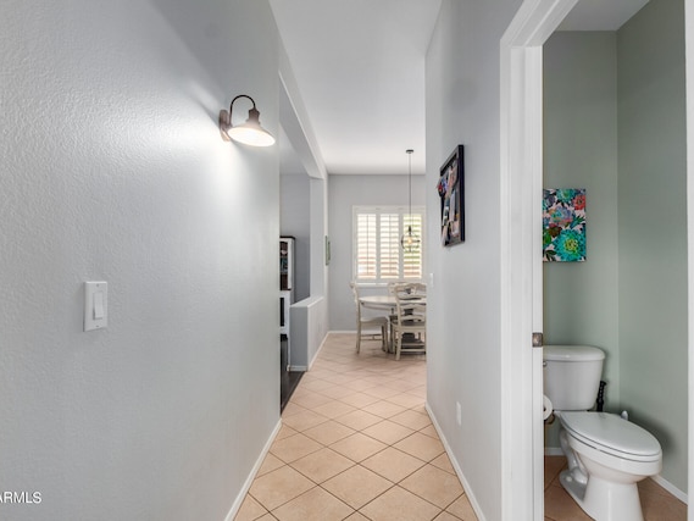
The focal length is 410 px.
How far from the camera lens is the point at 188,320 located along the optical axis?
1426 millimetres

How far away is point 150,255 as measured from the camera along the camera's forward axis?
1163mm

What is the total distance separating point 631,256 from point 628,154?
613 mm

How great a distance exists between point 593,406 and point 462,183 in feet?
5.09

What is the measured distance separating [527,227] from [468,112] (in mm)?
814

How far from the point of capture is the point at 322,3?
2584 mm

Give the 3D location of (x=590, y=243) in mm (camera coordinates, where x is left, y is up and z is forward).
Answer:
(-1513, 106, 2526)

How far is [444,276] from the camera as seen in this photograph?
2.71 metres

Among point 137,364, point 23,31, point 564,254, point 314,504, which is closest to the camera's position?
point 23,31

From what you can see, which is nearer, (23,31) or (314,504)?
(23,31)

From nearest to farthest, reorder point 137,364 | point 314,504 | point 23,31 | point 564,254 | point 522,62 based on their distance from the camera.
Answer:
point 23,31 < point 137,364 < point 522,62 < point 314,504 < point 564,254

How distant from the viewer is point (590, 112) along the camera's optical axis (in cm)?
253

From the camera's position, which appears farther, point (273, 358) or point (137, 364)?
point (273, 358)

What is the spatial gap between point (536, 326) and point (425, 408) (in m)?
2.10

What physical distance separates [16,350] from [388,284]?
6181 millimetres

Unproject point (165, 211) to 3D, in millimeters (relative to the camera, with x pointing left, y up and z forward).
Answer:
(559, 150, 1252)

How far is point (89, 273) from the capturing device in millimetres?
892

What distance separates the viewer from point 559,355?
2.33m

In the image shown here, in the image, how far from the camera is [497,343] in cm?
166

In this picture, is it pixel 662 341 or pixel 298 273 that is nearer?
pixel 662 341

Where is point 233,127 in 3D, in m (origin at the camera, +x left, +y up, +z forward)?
(0.50, 0.59, 1.80)

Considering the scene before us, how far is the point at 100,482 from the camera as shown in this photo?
0.93 meters

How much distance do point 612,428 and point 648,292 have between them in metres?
0.84
